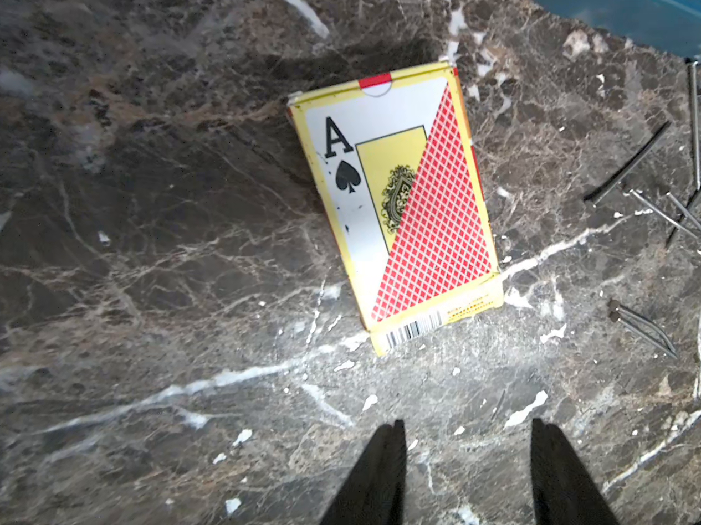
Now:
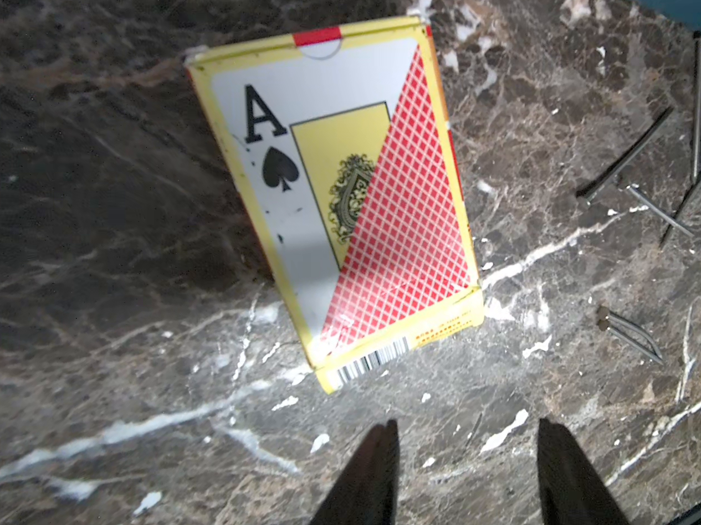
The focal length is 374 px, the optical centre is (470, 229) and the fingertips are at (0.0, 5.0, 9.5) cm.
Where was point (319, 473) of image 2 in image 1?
[369, 429]
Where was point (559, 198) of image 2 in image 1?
[568, 202]
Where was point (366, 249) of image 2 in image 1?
[408, 238]
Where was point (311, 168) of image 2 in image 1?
[369, 175]
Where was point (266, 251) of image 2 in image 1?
[337, 237]
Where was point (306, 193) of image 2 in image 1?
[365, 194]
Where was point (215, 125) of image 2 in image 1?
[305, 145]
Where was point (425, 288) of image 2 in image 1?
[455, 271]
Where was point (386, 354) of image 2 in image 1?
[424, 325]
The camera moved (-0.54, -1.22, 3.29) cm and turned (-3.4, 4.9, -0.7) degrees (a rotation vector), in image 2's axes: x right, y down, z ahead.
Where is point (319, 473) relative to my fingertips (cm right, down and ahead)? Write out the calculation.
Match in image 1: (369, 429)
Lens distortion: small
Corrected for the turn = (369, 429) rotated by (3.4, -4.9, 0.7) degrees = (335, 405)
Parallax in y = 405 - 473 = -68 px
Pixels from centre = 405 - 229 = 176 px
Depth = (focal length * move down - pixels from centre * move ahead) / parallax = (374 * (-1.22) - 176 * 3.29) / (-68) = (-456.28 - 579.04) / (-68) = -1035.32 / (-68) = 15.2 cm
Right of the camera: about -6.2 cm
Down from the camera: about 9.3 cm
Offset = (right, down, depth) - fingertips = (-6.2, 9.3, 15.2) - (0.0, 5.0, 9.5) = (-6.2, 4.3, 5.7) cm
Between the fingers? no
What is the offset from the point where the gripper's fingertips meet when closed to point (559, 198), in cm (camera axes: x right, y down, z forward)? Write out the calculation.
Match in image 1: (568, 202)
Lens distortion: small
Corrected for the turn = (568, 202) rotated by (3.4, -4.9, 0.7) degrees = (535, 181)
Parallax in x = 535 - 559 = -24 px
Pixels from centre = 535 - 470 = 65 px
Depth = (focal length * move right - pixels from centre * move ahead) / parallax = (374 * (-0.54) - 65 * 3.29) / (-24) = (-201.96 - 213.85) / (-24) = -415.81 / (-24) = 17.3 cm
Right of the camera = (x - centre x) * depth / focal length = (559 - 470) * 17.3 / 374 = 4.1 cm
Down from the camera = (y - centre y) * depth / focal length = (198 - 229) * 17.3 / 374 = -1.4 cm
Offset = (right, down, depth) - fingertips = (4.1, -1.4, 17.3) - (0.0, 5.0, 9.5) = (4.1, -6.4, 7.8) cm
Between the fingers? no
